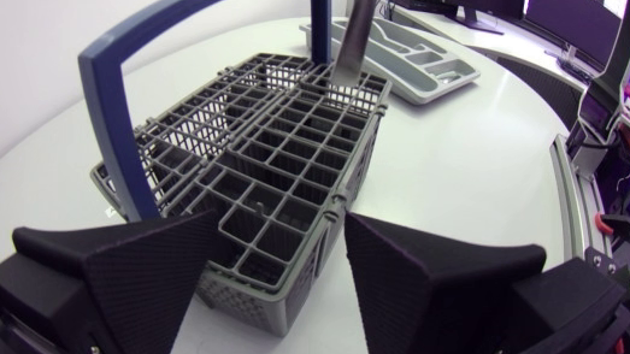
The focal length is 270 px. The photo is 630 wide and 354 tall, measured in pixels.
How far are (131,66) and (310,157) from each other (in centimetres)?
60.8

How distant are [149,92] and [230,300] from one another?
0.46 metres

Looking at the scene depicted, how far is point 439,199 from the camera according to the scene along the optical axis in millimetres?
299

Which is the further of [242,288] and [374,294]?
[242,288]

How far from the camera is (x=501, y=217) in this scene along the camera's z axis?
28.0 centimetres

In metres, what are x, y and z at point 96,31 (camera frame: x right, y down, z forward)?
(-0.471, -0.301, 0.385)

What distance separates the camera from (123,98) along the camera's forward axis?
0.249 ft

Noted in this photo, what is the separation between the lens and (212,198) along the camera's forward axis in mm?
144

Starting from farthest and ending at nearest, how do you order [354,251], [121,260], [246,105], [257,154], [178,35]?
[178,35] → [246,105] → [257,154] → [354,251] → [121,260]

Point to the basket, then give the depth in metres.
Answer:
(272, 155), 0.163 metres

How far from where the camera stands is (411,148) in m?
0.36

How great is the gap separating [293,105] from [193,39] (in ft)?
2.06

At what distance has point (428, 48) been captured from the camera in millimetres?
552

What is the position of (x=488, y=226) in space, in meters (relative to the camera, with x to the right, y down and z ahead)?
(0.203, 0.064, 0.271)

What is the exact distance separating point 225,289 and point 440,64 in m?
0.58

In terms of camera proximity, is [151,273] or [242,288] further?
[242,288]

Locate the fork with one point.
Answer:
(358, 4)

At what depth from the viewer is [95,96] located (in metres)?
0.07

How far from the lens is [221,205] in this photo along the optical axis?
0.14m
